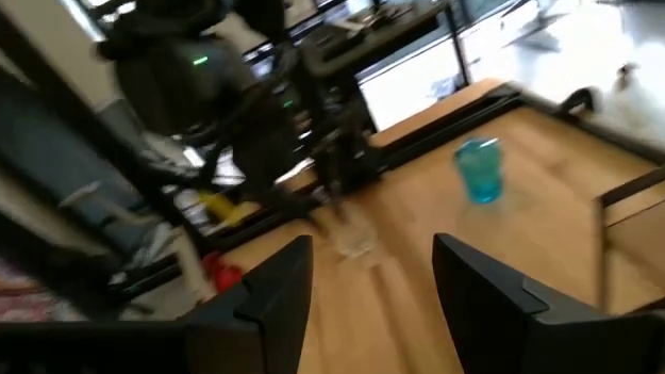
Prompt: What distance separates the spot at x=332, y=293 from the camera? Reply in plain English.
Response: About 52.7 centimetres.

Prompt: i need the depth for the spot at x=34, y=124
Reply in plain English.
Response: I'd say 245.1 centimetres.

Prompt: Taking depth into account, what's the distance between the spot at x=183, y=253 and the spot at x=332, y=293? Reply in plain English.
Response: roughly 34.1 centimetres

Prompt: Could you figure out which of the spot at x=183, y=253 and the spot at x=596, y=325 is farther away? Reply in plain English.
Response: The spot at x=183, y=253 is farther.

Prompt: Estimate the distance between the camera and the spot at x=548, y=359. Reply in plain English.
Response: Around 5.4 centimetres.

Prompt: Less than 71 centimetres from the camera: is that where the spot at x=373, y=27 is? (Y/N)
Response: N.

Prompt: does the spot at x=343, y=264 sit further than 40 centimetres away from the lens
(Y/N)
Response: Y.

